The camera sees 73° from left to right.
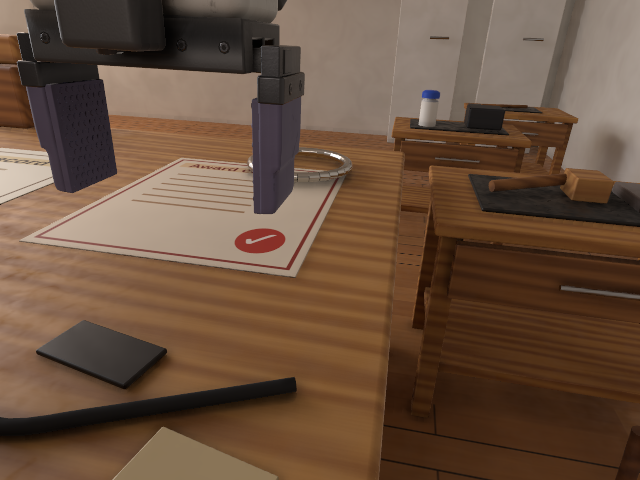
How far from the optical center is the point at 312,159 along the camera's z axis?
1388 millimetres

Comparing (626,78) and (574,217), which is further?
(626,78)

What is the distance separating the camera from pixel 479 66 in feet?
16.91

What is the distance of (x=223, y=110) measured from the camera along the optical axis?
19.635 ft

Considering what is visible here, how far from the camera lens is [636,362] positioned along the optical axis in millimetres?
1434

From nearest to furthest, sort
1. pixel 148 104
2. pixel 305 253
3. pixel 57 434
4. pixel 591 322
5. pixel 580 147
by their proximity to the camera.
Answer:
pixel 57 434
pixel 305 253
pixel 591 322
pixel 580 147
pixel 148 104

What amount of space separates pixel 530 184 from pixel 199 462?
1.26 meters

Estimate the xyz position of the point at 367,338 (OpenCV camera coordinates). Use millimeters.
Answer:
(63, 130, 574)

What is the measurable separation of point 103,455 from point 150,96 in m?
6.50

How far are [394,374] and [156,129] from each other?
4.93m

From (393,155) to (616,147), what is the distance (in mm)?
2898

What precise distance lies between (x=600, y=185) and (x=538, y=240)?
32.9cm

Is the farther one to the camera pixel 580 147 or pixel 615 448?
pixel 580 147

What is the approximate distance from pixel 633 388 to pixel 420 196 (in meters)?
1.74

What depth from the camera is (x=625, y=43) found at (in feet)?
11.41

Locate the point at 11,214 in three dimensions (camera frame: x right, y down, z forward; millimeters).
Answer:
(-643, -53, 903)

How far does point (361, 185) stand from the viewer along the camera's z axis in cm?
116.4

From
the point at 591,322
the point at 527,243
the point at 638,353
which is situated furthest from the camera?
the point at 591,322

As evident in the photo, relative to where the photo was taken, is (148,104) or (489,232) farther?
(148,104)

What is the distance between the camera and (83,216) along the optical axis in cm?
90.0

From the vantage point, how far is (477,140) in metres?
2.41

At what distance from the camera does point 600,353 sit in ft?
4.82

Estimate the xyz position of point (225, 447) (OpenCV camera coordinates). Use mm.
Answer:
(-91, 199, 416)
